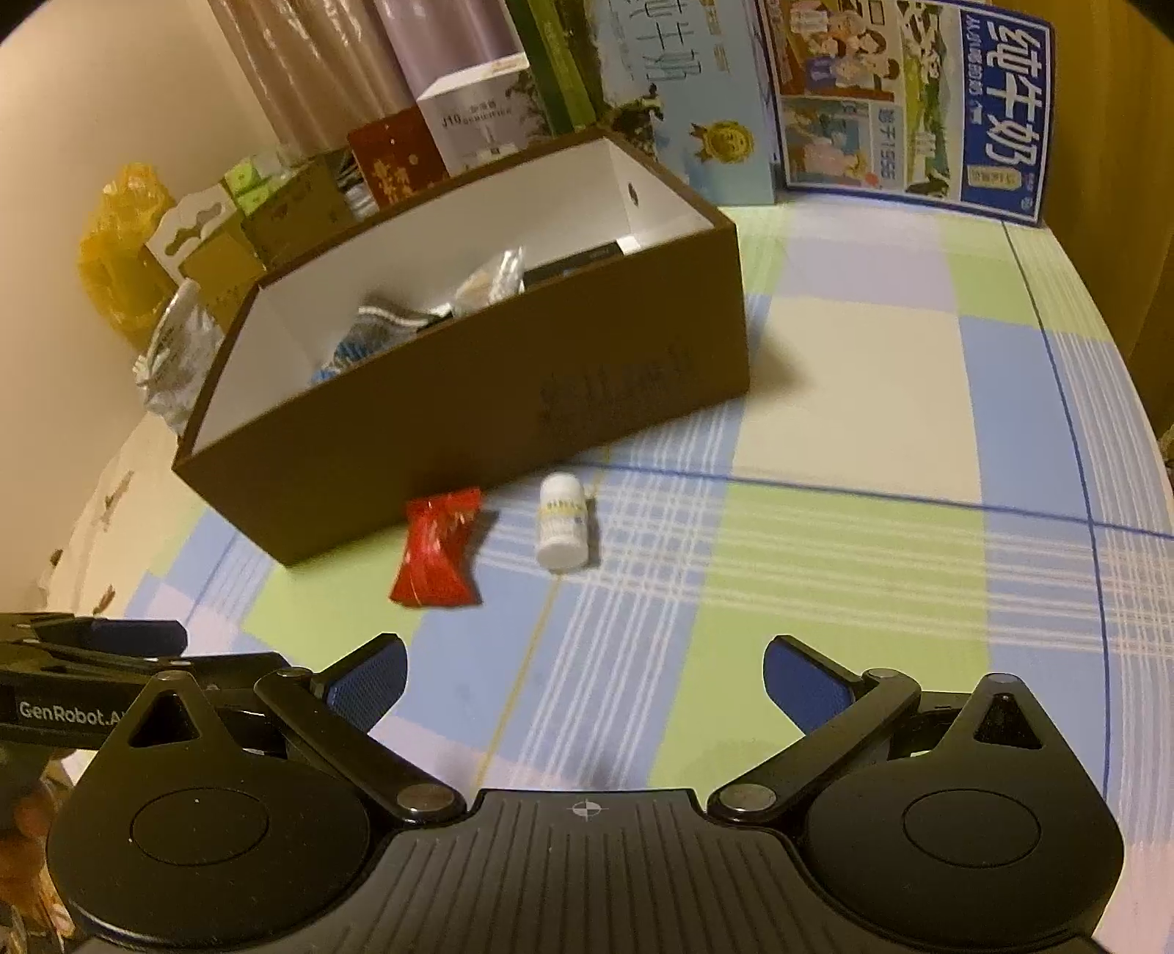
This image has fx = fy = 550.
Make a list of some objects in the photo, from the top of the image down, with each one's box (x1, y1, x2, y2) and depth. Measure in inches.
blue milk carton box: [557, 0, 781, 205]; 14.6 in
white box: [418, 54, 550, 175]; 17.5 in
brown cardboard box: [174, 130, 749, 564]; 10.9 in
brown cardboard box: [243, 157, 354, 269]; 42.5 in
brown cardboard box: [179, 213, 265, 331]; 37.2 in
clear plastic packet: [451, 247, 525, 317]; 14.9 in
clear plastic packet: [134, 279, 224, 434]; 36.5 in
clear plastic packet: [311, 298, 449, 384]; 17.4 in
white bottle: [536, 473, 588, 573]; 10.8 in
red snack packet: [390, 488, 481, 608]; 11.3 in

